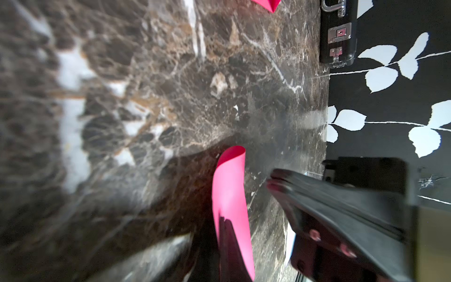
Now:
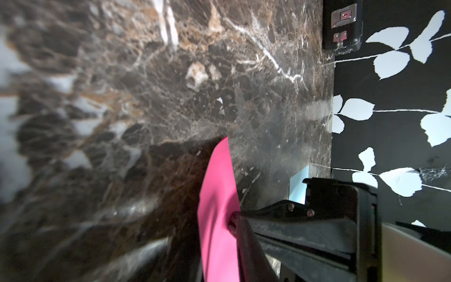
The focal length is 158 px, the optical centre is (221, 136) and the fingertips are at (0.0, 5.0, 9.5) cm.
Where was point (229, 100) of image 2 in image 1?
[243, 107]
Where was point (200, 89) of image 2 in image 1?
[221, 97]
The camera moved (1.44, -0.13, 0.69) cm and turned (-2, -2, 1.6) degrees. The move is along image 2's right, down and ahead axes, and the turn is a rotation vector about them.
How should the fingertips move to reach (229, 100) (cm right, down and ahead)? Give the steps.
Same point in image 1: (243, 107)
Lens distortion: small
With the camera's turn undone = (243, 107) rotated by (2, 2, -1.6) degrees = (248, 100)
Parallax in x = 248 − 229 = 19 px
Pixels from centre = 248 − 221 = 27 px
Depth = (focal length × move right − pixels from centre × move ahead) / parallax = (158 × 1.44 − 27 × 0.69) / 19 = (227.52 − 18.63) / 19 = 208.89 / 19 = 11.0 cm
Right of the camera = (x − centre x) × depth / focal length = (229 − 221) × 11.0 / 158 = 0.6 cm
Down from the camera = (y − centre y) × depth / focal length = (100 − 136) × 11.0 / 158 = -2.5 cm
From the fingertips = (right, down, depth) − fingertips = (0.6, -2.5, 11.0) − (0.0, 5.0, 9.5) = (0.6, -7.5, 1.5) cm
Between the fingers? no
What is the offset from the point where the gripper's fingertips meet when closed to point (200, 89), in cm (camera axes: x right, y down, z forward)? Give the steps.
Same point in image 1: (221, 97)
Lens distortion: small
With the camera's turn undone = (221, 97) rotated by (2, 2, -1.6) degrees = (225, 91)
Parallax in x = 225 − 200 = 25 px
Pixels from centre = 225 − 221 = 4 px
Depth = (focal length × move right − pixels from centre × move ahead) / parallax = (158 × 1.44 − 4 × 0.69) / 25 = (227.52 − 2.76) / 25 = 224.76 / 25 = 9.0 cm
Right of the camera ≈ -1.2 cm
Down from the camera ≈ -2.5 cm
From the fingertips = (right, down, depth) − fingertips = (-1.2, -2.5, 9.0) − (0.0, 5.0, 9.5) = (-1.2, -7.5, -0.5) cm
Between the fingers? no
